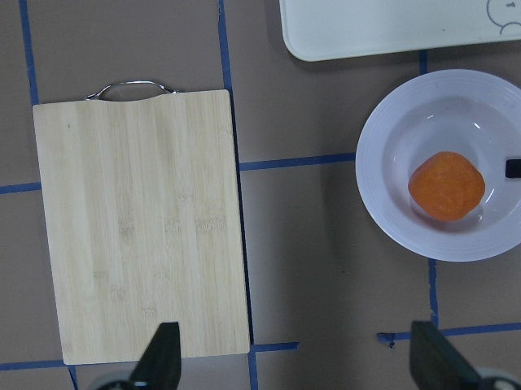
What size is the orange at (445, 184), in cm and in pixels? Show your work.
Actual size ≈ 7.5 cm
Edges: (423, 162), (471, 210)
Size in pixels = √((471 − 423)² + (210 − 162)²) = 68 px
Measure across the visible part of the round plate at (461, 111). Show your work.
Actual size ≈ 22.0 cm
Edges: (438, 71), (438, 258)
Size in pixels = 258 − 71 = 187 px
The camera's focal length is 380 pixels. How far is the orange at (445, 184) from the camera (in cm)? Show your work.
Depth = focal length × actual size / size in pixels = 380 × 7.5 / 68 = 41.9 cm
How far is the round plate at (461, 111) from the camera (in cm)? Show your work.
Depth = focal length × actual size / size in pixels = 380 × 22.0 / 187 = 44.7 cm
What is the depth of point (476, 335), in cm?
49.0
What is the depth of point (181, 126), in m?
0.458
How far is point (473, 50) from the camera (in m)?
0.461
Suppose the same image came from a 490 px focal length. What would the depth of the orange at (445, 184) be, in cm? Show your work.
Depth = focal length × actual size / size in pixels = 490 × 7.5 / 68 = 54.0 cm
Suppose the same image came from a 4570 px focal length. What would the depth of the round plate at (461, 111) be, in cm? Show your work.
Depth = focal length × actual size / size in pixels = 4570 × 22.0 / 187 = 537.6 cm
